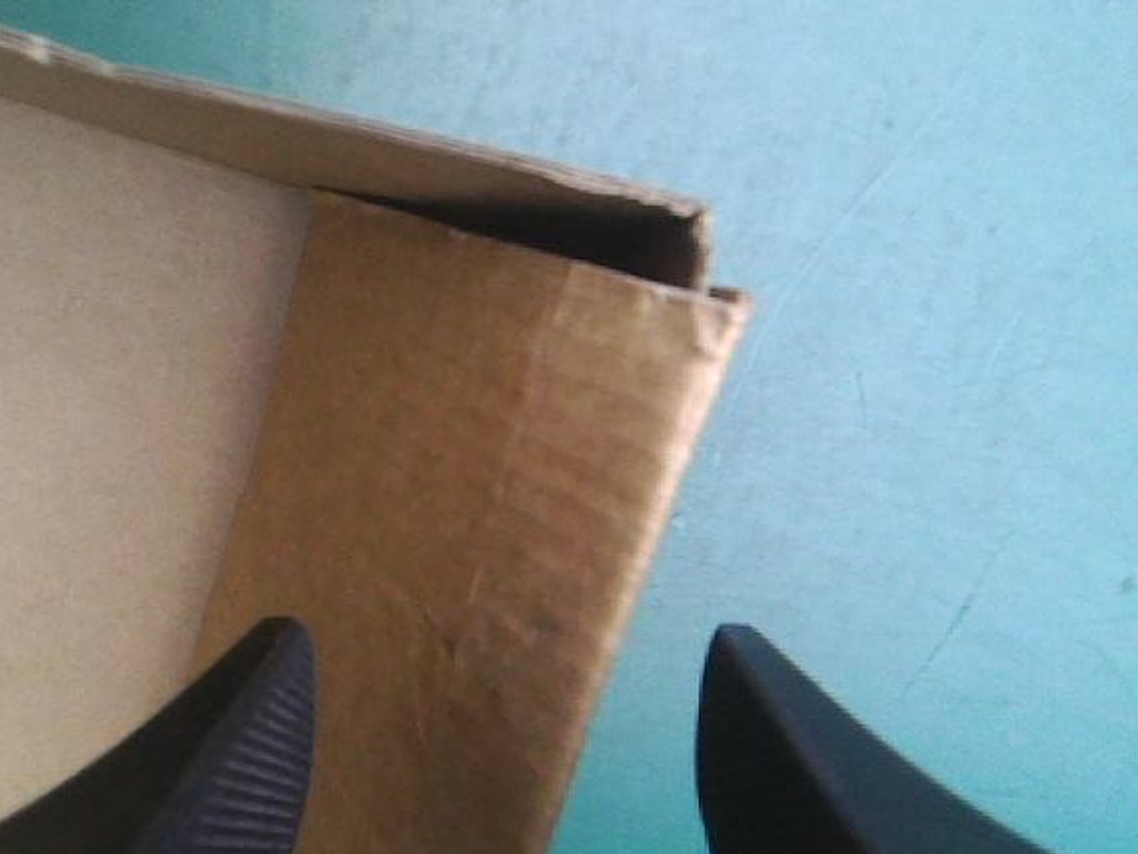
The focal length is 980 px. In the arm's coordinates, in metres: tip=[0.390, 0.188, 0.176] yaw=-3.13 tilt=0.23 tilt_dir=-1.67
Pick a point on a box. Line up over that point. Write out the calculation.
Box: at (222, 358)
Spot straight below the gripper: (507, 691)
Error right in the image ≈ -0.056 m
Error up in the image ≈ 0.036 m
Image right, in the arm's axes = (cos(yaw), sin(yaw)) = (cos(-3.13), sin(-3.13)) = (-1.000, -0.012)
Image up, in the arm's axes = (-sin(yaw), cos(yaw)) = (0.012, -1.000)
Move = error right * image right + error up * image up = -0.056 * (-1.000, -0.012) + 0.036 * (0.012, -1.000) = (0.056, -0.035) m
New position = tip + move = (0.390, 0.188) + (0.056, -0.035) = (0.446, 0.153) m
Length of the move = sqrt(0.056^2 + (-0.035)^2) = 0.066 m
Lined up before the move (within 0.02 m)? 0.066 >= 0.02, so no
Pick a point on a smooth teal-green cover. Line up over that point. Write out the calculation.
Smooth teal-green cover: at (909, 499)
Spot straight below the gripper: (507, 691)
Error right in the image ≈ 0.091 m
Error up in the image ≈ 0.007 m
Image right, in the arm's axes = (cos(yaw), sin(yaw)) = (cos(-3.13), sin(-3.13)) = (-1.000, -0.012)
Image up, in the arm's axes = (-sin(yaw), cos(yaw)) = (0.012, -1.000)
Move = error right * image right + error up * image up = 0.091 * (-1.000, -0.012) + 0.007 * (0.012, -1.000) = (-0.091, -0.008) m
New position = tip + move = (0.390, 0.188) + (-0.091, -0.008) = (0.299, 0.180) m
Length of the move = sqrt((-0.091)^2 + (-0.008)^2) = 0.091 m
Lined up before the move (within 0.02 m)? 0.091 >= 0.02, so no
